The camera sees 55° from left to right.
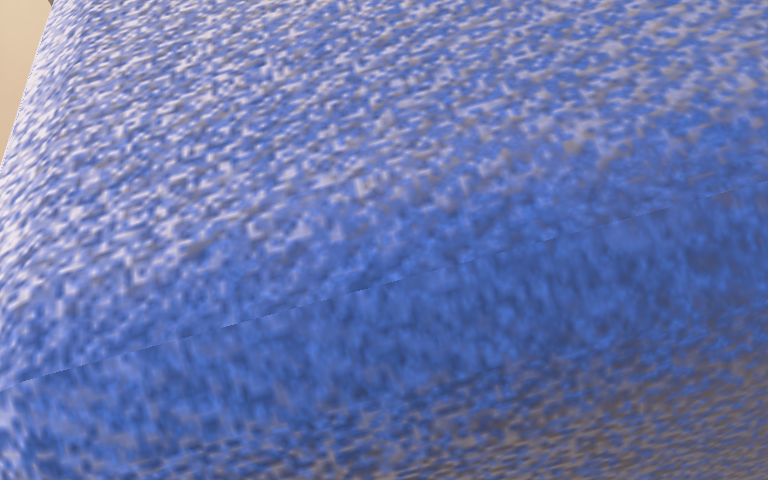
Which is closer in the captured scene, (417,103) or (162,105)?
(417,103)

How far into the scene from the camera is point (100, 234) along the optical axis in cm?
24.0

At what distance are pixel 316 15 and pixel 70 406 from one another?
181 mm

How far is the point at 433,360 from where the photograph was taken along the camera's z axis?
0.21 m

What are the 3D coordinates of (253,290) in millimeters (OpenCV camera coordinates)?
(-39, 15, 217)

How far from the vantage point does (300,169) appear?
24.1 cm

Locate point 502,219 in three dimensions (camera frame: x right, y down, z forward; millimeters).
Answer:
(35, -6, 215)

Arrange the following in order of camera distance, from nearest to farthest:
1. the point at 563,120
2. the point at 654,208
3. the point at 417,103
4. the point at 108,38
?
the point at 654,208, the point at 563,120, the point at 417,103, the point at 108,38

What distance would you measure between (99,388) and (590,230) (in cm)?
15.0

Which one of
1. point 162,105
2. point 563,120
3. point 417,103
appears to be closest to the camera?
point 563,120

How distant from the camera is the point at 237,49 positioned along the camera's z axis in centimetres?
30.2

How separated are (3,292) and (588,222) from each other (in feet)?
0.60

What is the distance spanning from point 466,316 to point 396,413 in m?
0.04

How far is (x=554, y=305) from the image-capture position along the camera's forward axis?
210 mm

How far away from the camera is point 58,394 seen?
0.21 metres

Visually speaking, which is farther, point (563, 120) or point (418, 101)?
point (418, 101)

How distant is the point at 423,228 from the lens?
21.8 centimetres

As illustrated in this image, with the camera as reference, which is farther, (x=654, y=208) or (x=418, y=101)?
(x=418, y=101)

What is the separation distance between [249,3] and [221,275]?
15.7 cm

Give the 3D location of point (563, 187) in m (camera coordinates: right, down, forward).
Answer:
(0.053, -0.016, 0.217)

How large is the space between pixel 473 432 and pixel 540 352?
0.113ft

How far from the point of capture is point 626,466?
25.5 centimetres

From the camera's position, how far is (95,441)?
21.5 centimetres
